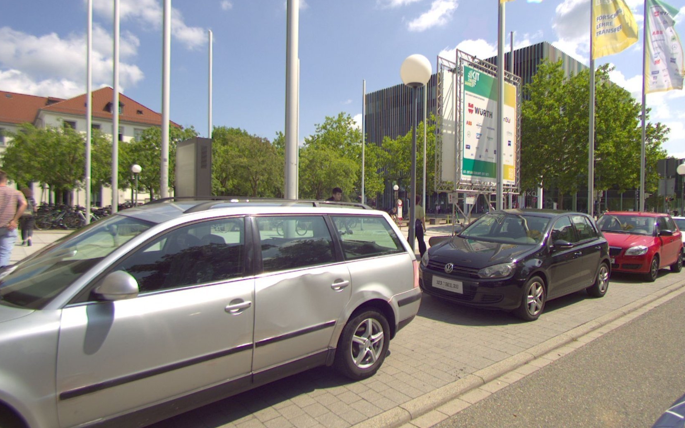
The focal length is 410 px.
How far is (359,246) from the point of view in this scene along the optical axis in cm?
1518

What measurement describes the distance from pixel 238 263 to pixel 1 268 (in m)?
1.98

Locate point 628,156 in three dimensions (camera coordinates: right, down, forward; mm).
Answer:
(18614, -3597, 26394)

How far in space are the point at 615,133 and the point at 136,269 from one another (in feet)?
100

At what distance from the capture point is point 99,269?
11.3 feet

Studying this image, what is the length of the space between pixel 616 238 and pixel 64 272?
37.6 ft

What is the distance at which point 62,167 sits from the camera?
20.4 meters

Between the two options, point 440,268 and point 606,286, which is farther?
point 606,286

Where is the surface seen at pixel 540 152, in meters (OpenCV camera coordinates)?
(14.94, -4.51, 30.75)

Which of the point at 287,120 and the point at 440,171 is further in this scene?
the point at 440,171

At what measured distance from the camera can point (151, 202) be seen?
138 inches

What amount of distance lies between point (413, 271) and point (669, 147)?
27.0m

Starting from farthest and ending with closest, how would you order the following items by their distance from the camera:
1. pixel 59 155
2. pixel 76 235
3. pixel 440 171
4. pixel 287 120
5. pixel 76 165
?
1. pixel 76 165
2. pixel 59 155
3. pixel 440 171
4. pixel 287 120
5. pixel 76 235

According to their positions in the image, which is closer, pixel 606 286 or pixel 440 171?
pixel 606 286

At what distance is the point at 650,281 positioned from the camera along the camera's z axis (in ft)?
28.8

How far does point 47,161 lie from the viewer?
923 inches

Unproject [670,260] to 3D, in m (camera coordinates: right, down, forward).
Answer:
(7.69, 1.05, 9.55)

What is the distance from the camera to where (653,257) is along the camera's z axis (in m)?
8.78

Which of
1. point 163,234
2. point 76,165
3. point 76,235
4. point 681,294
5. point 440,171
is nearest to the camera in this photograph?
point 163,234

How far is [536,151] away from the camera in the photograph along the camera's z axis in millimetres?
28252

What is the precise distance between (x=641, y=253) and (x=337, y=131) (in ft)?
131

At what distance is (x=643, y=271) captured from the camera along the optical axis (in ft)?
29.0

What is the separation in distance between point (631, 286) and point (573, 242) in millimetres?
3146
